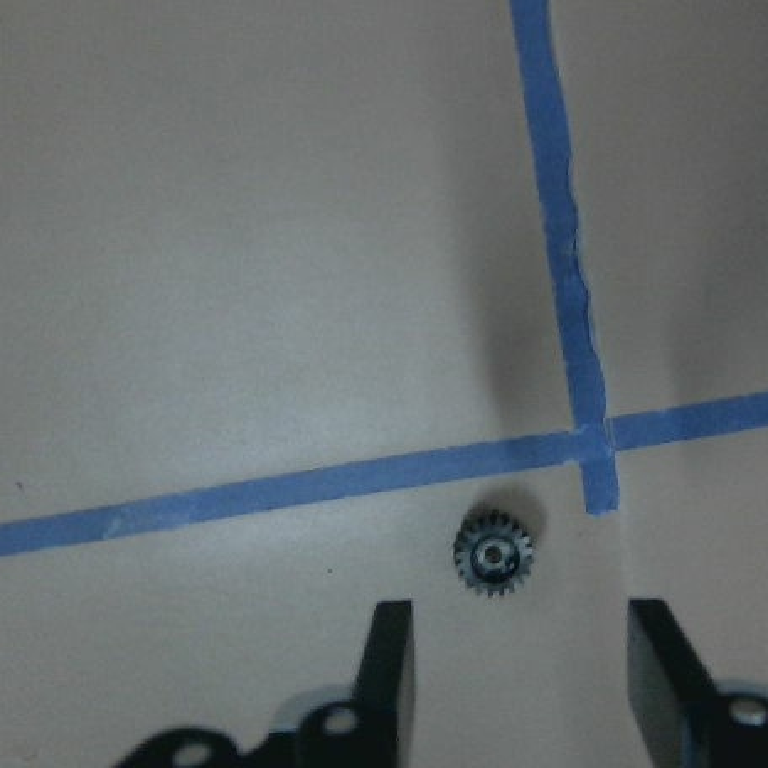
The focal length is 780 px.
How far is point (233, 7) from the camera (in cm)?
19.5
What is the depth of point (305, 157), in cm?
20.2
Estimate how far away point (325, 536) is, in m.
0.227
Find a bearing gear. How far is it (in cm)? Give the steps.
Pixel: (494, 544)
Opposite edges: (478, 515), (509, 592)
Span in the image = √((509 - 478)² + (592 - 515)²) = 83 px
Physical span ≈ 2.4 cm
Distance = focal length · physical span / span in the image = 780 · 2.4 / 83 = 22.6 cm
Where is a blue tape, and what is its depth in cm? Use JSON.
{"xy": [561, 216], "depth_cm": 20.3}
